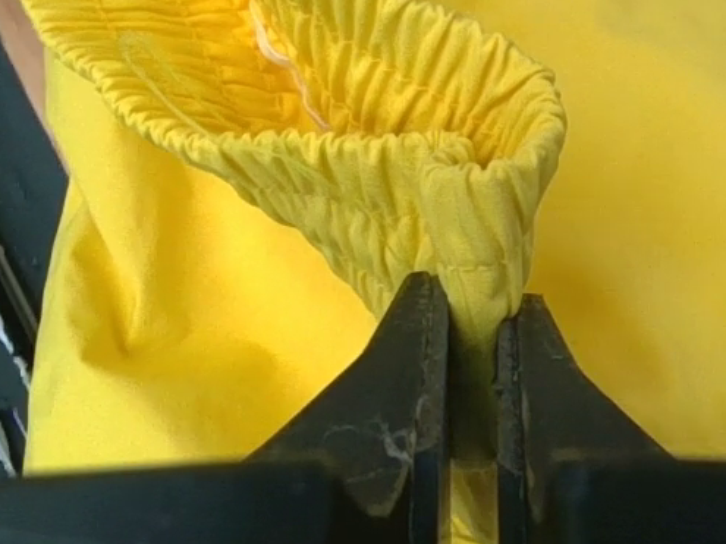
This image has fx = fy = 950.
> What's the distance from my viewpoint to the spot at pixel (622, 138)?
The range from the camera to the spot at pixel (622, 138) is 24.7 cm.
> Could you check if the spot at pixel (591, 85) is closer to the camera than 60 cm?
yes
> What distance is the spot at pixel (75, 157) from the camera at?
Looking through the camera, the spot at pixel (75, 157) is about 29.6 cm away.
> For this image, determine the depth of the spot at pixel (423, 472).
Seen from the camera, the spot at pixel (423, 472) lies at a depth of 8.1 cm.
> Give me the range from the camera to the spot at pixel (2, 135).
The camera is separated from the spot at pixel (2, 135) by 32.9 cm.
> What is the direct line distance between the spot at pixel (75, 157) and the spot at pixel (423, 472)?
The real-world distance between the spot at pixel (75, 157) and the spot at pixel (423, 472) is approximately 23.9 cm.
